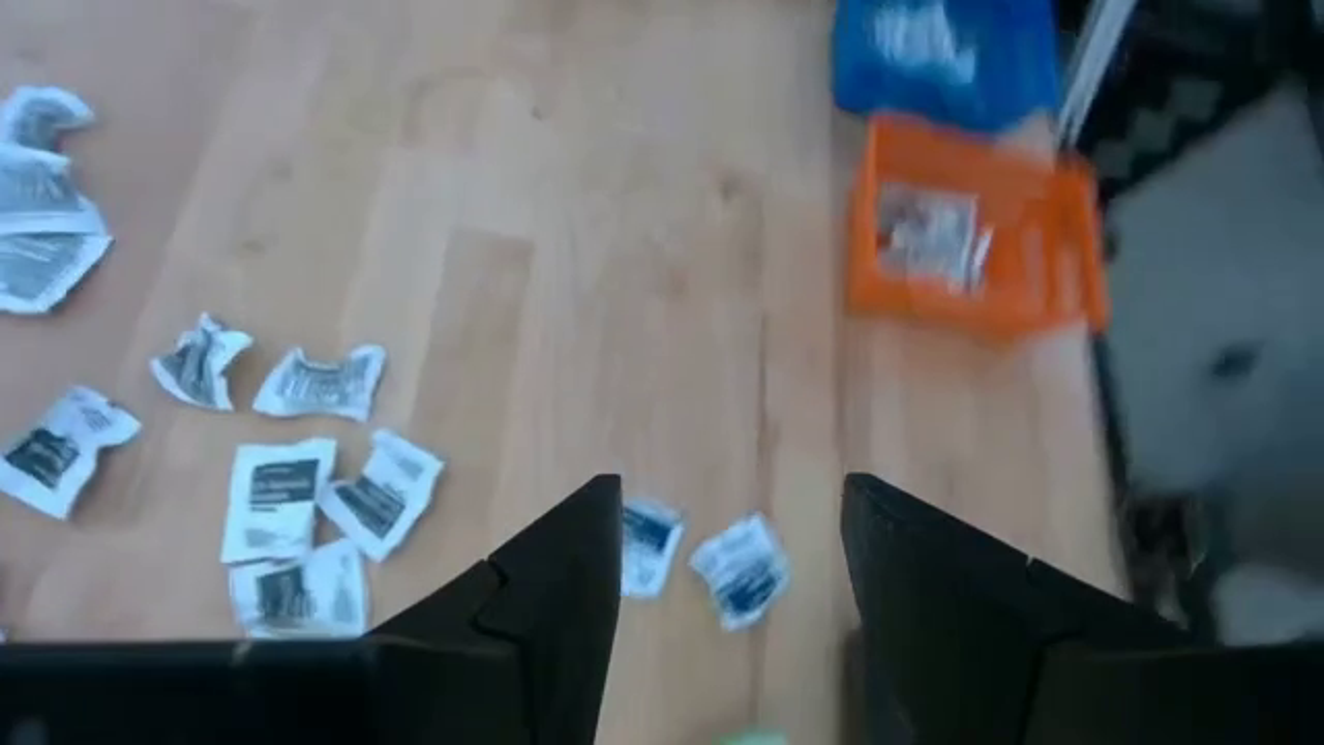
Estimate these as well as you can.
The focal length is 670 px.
1. Grasp planning: width of the small white packet at pixel (282, 472)?
1.6 inches.
2. Can you tell how far the small white packet at pixel (282, 472) is from the camera?
12.6 inches.
